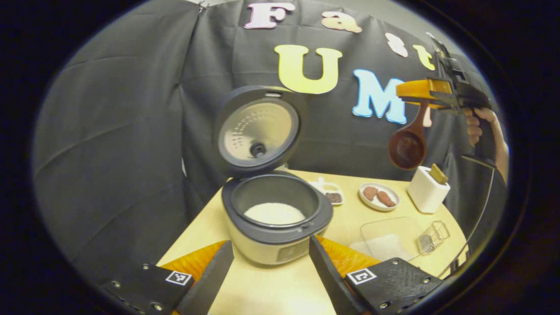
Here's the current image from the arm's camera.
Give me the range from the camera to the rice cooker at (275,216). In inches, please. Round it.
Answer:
17 in
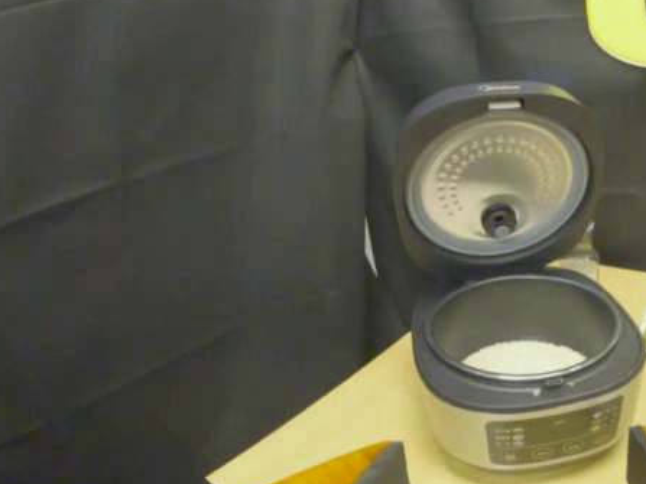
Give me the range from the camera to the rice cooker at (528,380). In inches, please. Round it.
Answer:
15 in
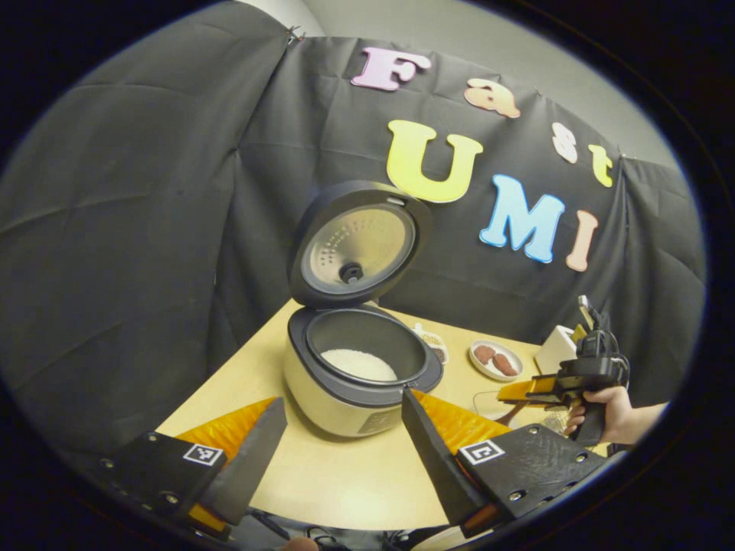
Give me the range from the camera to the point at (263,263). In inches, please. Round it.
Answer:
35 in
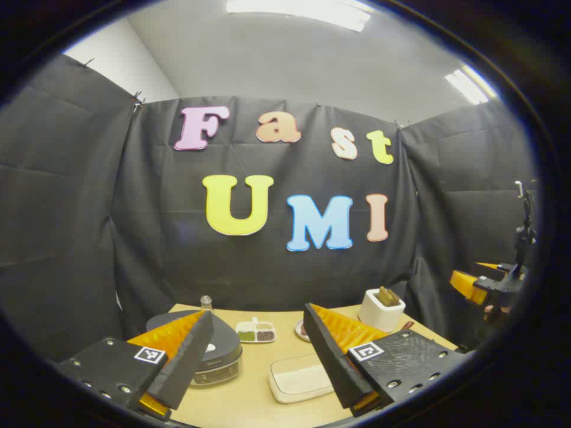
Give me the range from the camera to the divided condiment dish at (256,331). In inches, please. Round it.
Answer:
25 in
